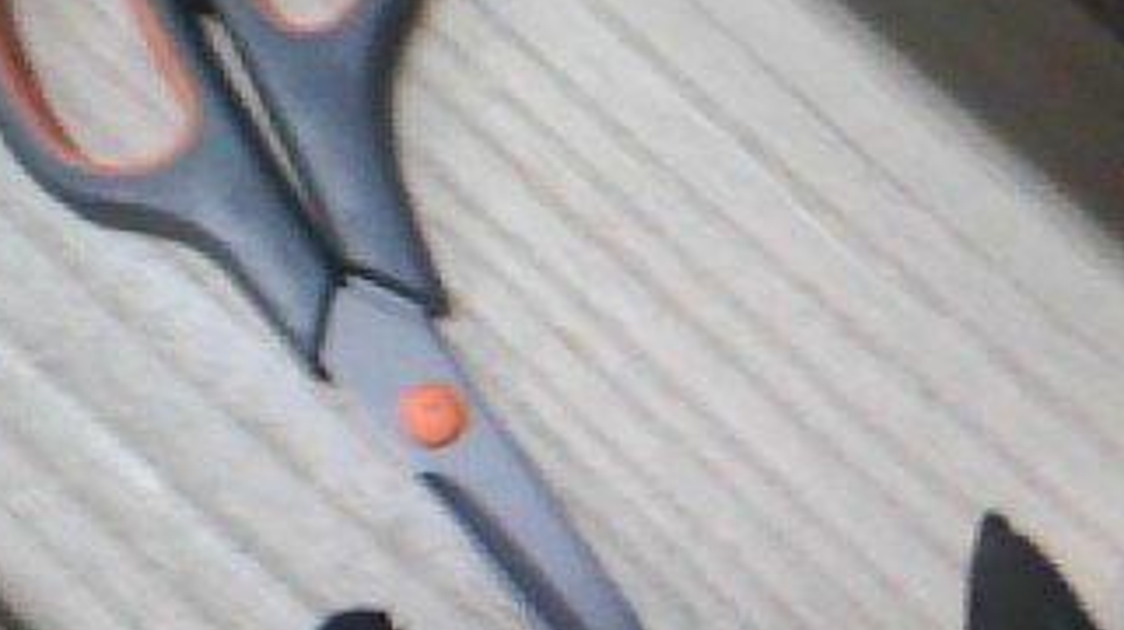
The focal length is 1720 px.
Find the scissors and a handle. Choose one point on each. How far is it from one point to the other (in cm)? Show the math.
Scissors: at (334, 260), depth ≈ 25.5 cm
Handle: at (208, 190), depth ≈ 25.4 cm
Gap across the image ≈ 2.1 cm
Depth gap = 25.5 − 25.4 = 0.1 cm
Straight-line distance = √(gap across the image² + depth gap²) = √(2.1² + 0.1²) = 2.1 cm
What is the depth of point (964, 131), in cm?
27.4
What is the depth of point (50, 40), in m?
0.267
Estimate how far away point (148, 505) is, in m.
0.246
